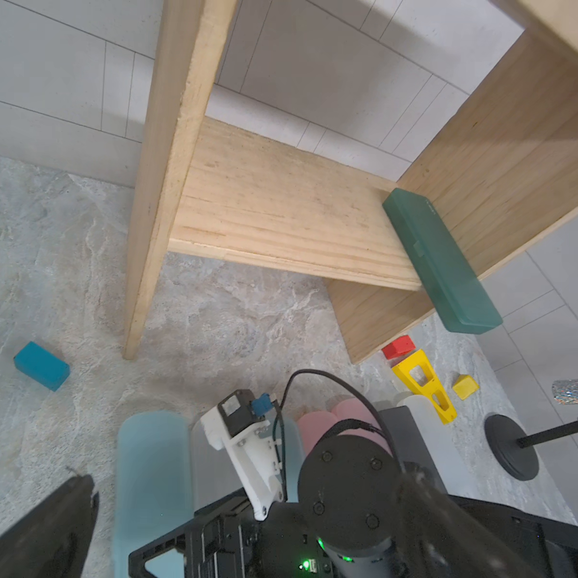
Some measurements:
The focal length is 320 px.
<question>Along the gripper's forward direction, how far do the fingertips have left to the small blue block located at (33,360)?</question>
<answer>approximately 0.22 meters</answer>
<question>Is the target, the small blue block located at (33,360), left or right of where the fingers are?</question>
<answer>left</answer>
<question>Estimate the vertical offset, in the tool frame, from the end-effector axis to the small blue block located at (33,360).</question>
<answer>0.12 meters down</answer>
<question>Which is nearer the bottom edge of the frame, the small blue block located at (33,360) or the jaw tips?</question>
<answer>the jaw tips</answer>
